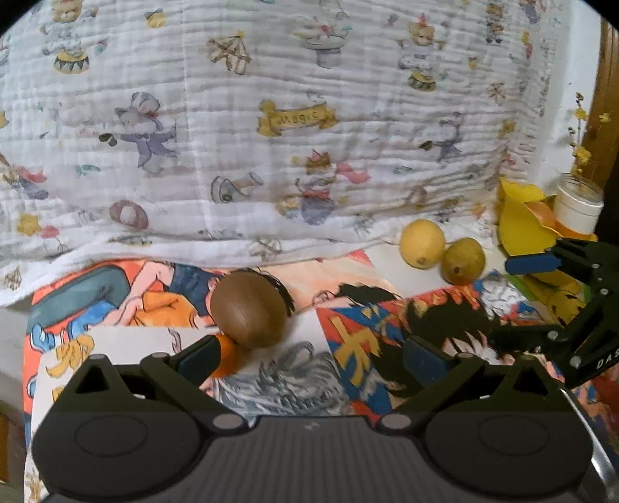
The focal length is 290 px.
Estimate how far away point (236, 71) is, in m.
0.173
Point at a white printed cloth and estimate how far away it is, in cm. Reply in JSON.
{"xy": [310, 128], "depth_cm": 22.7}
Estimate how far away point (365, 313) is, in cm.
26.3
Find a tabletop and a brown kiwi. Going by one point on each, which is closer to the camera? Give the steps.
Tabletop: pixel (391, 267), depth ≈ 32.9 cm
Brown kiwi: pixel (248, 308), depth ≈ 20.2 cm
Comparison: 20.2 < 32.9
Closer: brown kiwi
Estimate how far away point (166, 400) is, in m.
0.069
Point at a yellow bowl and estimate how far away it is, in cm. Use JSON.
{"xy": [518, 228], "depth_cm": 33.6}
